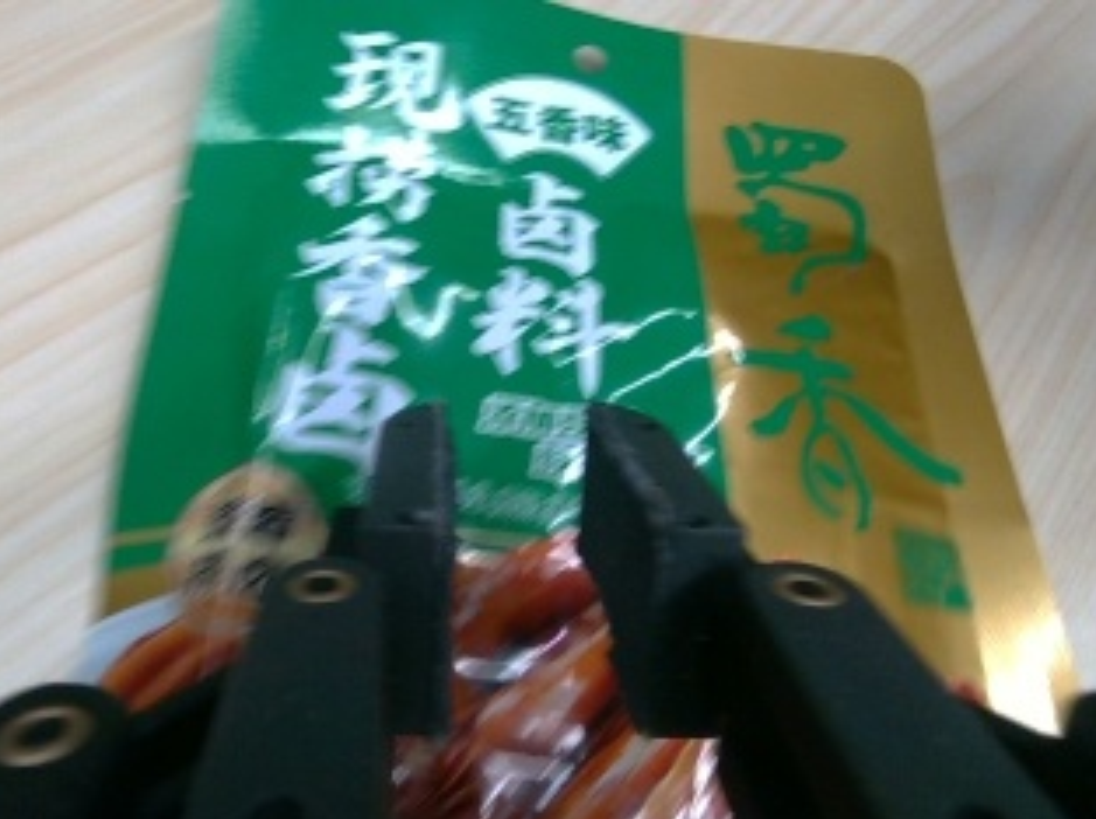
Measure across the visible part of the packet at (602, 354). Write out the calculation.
Actual size ≈ 16.4 cm
Endpoints: (153, 329), (982, 376)
Size in pixels = √((982 - 153)² + (376 - 329)²) = 830 px
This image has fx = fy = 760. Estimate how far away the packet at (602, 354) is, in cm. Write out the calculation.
Depth = focal length × actual size / size in pixels = 760 × 16.4 / 830 = 15.0 cm
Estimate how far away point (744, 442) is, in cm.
14.2
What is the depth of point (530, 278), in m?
0.15
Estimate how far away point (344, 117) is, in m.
0.16
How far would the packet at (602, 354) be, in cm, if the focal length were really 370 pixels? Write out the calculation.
Depth = focal length × actual size / size in pixels = 370 × 16.4 / 830 = 7.3 cm
